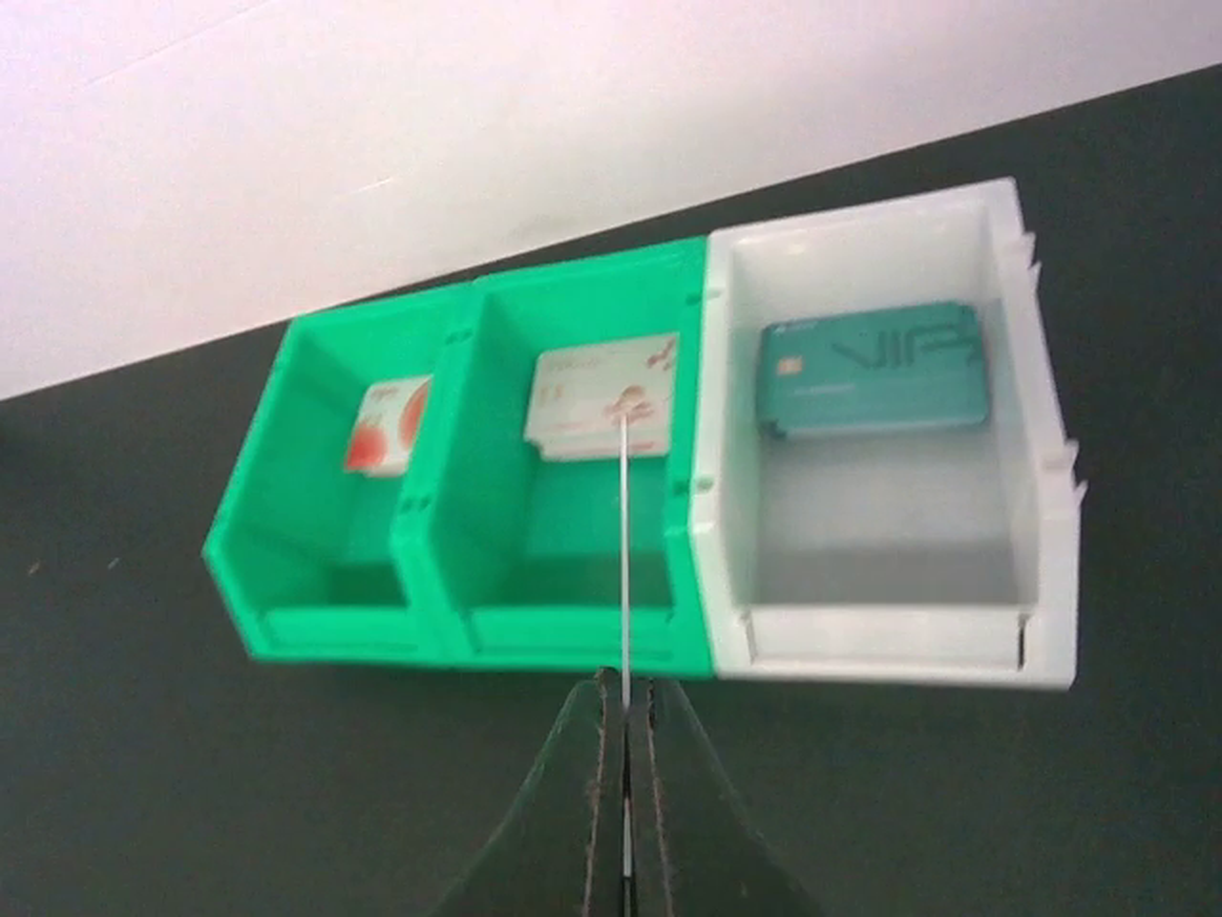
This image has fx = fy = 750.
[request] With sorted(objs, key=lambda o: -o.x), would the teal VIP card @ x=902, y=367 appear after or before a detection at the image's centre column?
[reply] before
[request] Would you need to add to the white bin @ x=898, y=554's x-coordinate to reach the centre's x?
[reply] no
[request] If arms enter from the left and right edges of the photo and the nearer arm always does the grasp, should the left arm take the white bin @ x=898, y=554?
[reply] no
